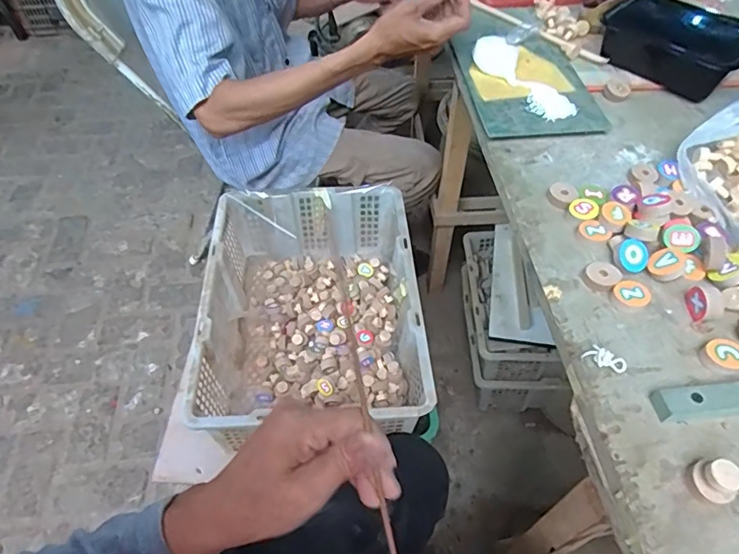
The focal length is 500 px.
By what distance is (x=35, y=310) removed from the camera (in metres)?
1.459

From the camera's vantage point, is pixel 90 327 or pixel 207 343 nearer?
pixel 207 343

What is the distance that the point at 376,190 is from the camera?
0.993m

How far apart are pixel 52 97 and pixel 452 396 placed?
2.416 metres

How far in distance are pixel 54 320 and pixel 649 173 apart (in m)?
1.510

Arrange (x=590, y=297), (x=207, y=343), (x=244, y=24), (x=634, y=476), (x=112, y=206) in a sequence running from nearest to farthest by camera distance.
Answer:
(x=634, y=476), (x=590, y=297), (x=207, y=343), (x=244, y=24), (x=112, y=206)

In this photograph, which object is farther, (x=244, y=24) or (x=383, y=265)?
(x=383, y=265)

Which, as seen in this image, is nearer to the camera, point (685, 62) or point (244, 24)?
point (685, 62)

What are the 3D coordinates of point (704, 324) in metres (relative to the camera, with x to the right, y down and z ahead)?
(0.287, 0.040, 0.427)

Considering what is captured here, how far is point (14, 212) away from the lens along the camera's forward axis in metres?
1.759

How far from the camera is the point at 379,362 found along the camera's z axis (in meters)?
0.870

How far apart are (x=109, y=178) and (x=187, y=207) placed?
0.412m

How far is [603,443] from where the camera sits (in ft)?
1.205

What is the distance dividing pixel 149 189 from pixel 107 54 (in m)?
0.841

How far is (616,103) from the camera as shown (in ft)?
2.064

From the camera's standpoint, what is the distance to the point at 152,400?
1.242m

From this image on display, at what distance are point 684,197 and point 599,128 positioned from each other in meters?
0.131

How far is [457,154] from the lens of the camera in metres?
1.039

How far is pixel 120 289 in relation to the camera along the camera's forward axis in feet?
4.890

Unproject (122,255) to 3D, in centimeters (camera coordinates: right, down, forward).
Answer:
(-77.9, -6.7, 157.1)

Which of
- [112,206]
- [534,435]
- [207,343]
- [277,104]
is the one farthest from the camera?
[112,206]

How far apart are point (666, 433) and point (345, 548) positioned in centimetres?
33.7

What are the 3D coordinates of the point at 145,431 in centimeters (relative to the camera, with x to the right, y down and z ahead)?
(-53.9, 37.0, 120.0)
